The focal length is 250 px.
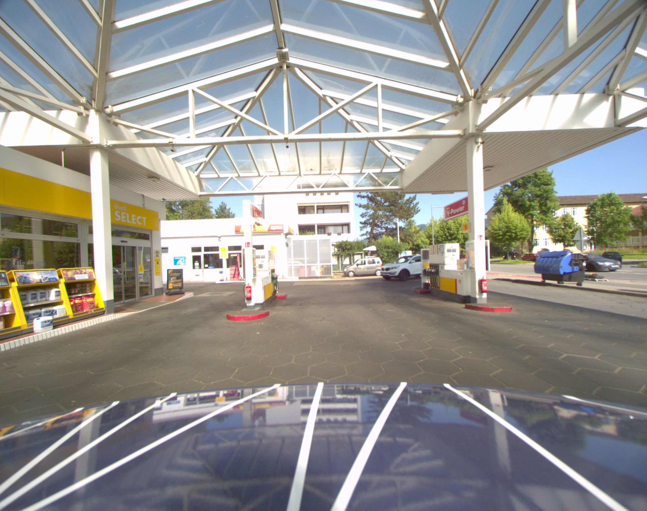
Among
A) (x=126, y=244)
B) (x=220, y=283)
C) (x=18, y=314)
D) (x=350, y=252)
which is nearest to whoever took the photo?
(x=18, y=314)

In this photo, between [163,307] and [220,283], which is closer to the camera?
[163,307]

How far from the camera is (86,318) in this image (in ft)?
20.9

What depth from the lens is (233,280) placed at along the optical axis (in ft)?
60.9

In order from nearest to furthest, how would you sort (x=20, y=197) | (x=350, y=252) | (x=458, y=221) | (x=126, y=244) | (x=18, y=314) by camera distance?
(x=18, y=314) < (x=20, y=197) < (x=458, y=221) < (x=126, y=244) < (x=350, y=252)

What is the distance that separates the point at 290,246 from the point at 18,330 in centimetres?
1527

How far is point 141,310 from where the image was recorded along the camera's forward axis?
8.66 m

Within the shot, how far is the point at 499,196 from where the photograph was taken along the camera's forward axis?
58066 millimetres

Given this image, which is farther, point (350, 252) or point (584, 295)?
point (350, 252)

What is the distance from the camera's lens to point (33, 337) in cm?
514

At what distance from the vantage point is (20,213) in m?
5.64

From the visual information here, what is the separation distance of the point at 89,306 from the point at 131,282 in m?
4.41

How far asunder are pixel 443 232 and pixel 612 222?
4117cm

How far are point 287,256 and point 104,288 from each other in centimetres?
1302

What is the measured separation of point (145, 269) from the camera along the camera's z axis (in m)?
10.6

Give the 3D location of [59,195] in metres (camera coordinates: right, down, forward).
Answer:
(-7.08, -1.60, 6.53)

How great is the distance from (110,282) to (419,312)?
9218 millimetres

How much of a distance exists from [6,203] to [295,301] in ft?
26.2

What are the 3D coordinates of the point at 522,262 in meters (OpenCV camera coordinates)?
(25.64, 0.96, 31.80)

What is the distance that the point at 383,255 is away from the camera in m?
24.0

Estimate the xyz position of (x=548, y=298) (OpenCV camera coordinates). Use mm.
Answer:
(7953, 1521, 8700)

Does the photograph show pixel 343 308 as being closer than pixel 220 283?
Yes

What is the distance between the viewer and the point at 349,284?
15981 mm
